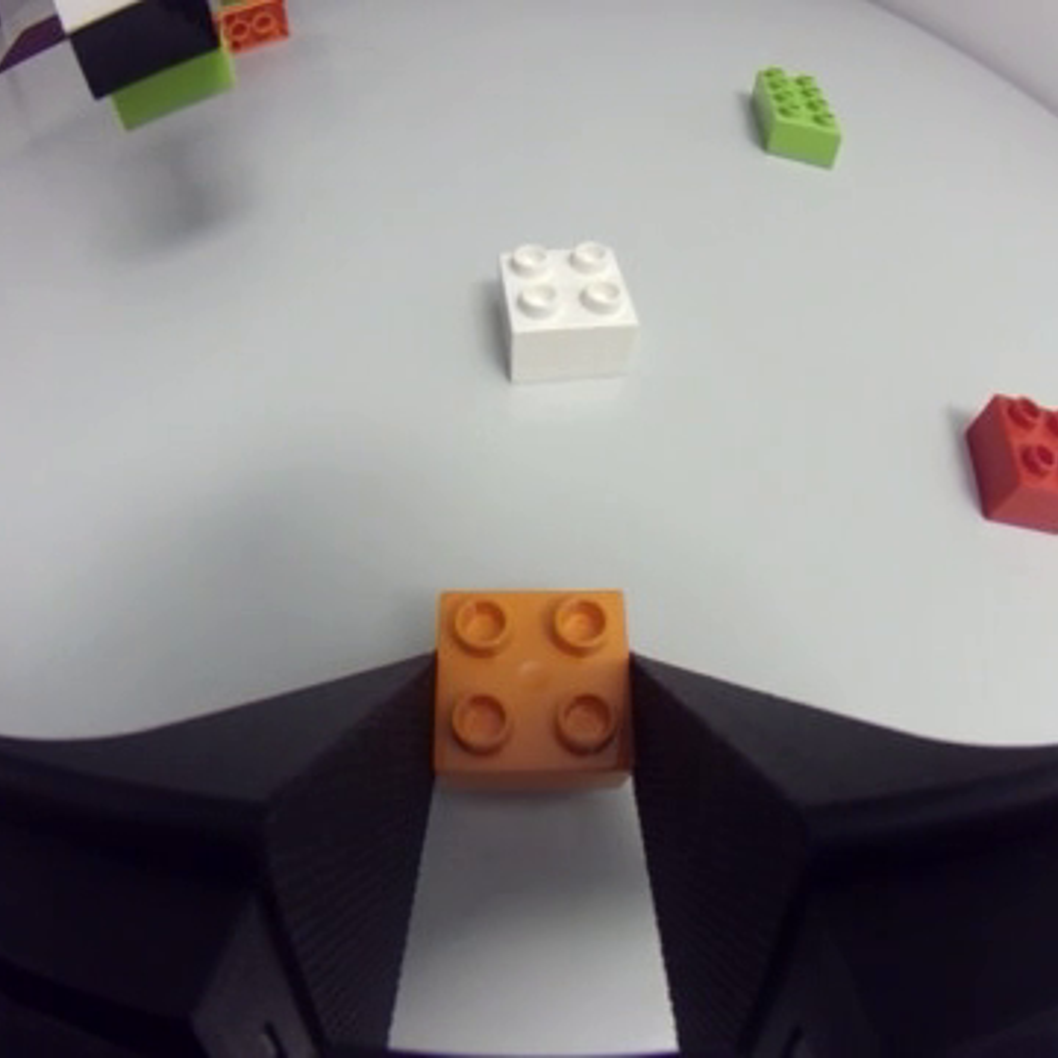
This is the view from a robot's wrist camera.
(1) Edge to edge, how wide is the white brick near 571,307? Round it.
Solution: 3 centimeters
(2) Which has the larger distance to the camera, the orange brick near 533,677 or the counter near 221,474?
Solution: the counter
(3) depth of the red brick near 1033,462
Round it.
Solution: 14 centimeters
